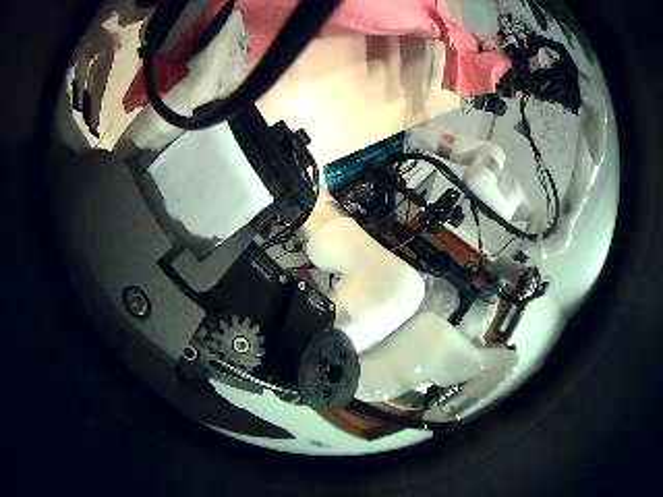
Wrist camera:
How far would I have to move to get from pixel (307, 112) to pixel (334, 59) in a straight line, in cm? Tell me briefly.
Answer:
10.5cm
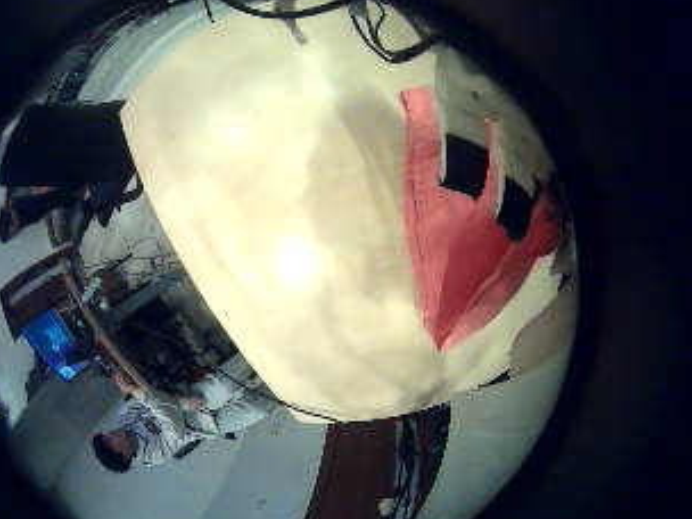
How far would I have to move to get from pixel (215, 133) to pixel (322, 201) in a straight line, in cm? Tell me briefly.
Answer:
13.4cm
